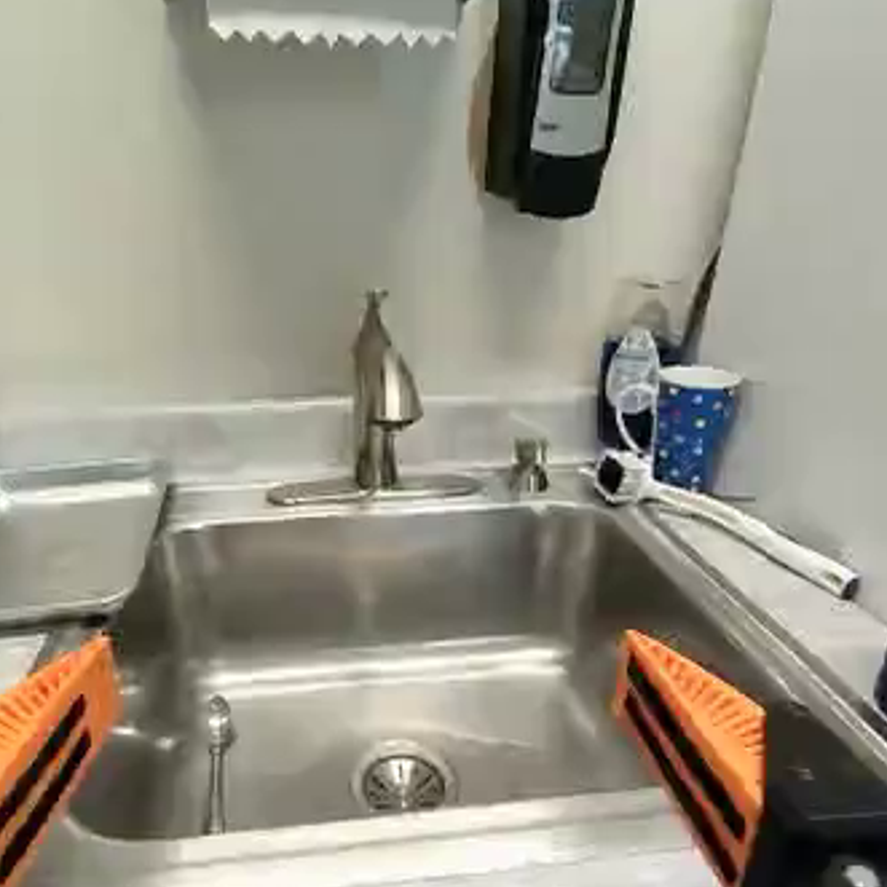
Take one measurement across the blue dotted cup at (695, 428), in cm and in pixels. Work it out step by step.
True size ≈ 8.0 cm
Opposite edges: (656, 423), (730, 433)
Size in the image = √((730 − 656)² + (433 − 423)²) = 75 px
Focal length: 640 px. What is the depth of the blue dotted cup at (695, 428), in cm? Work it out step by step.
Distance = focal length × true size ÷ size in the image = 640 × 8.0 ÷ 75 = 68.3 cm
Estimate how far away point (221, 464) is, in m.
0.832
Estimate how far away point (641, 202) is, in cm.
77.4
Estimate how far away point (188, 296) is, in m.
0.768
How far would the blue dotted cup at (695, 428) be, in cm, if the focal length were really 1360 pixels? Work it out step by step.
Distance = focal length × true size ÷ size in the image = 1360 × 8.0 ÷ 75 = 145.1 cm
